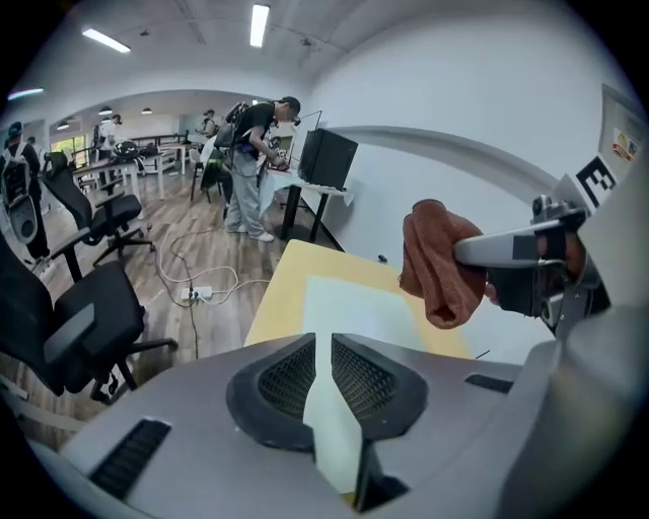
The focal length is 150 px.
> checking depth order, the cloth seen at (438, 265) or point (439, 136) nearer the camera? Answer in a sentence.
The cloth seen at (438, 265) is nearer.
> Is point (405, 269) more than 250 millimeters from where the picture was taken? True or false?
False.
> From the camera, how far is point (444, 177) (millimeters)? Tell me briefly.
855 millimeters.
